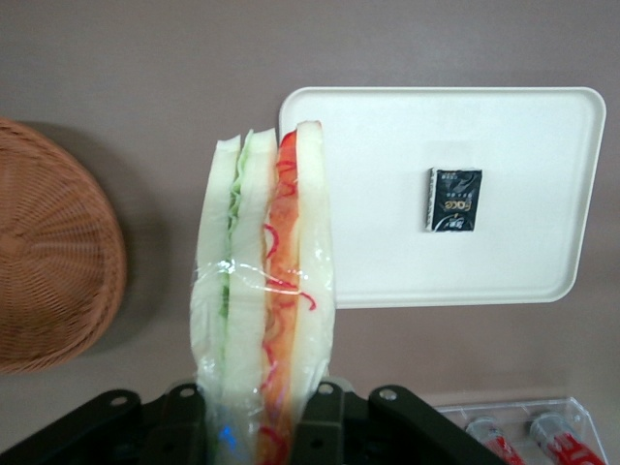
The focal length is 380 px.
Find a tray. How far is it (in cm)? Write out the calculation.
Position in the image: (533, 139)
Edges: (442, 88), (442, 304)
Size in pixels = 304 − 88 = 216 px
Physical size ≈ 27.2 cm
Distance from the camera = focal length × physical size ÷ size in pixels = 380 × 27.2 ÷ 216 = 47.9 cm
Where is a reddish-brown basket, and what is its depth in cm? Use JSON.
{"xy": [63, 263], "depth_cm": 45.0}
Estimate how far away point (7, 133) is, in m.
0.381
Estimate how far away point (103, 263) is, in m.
0.457
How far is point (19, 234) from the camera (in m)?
0.438
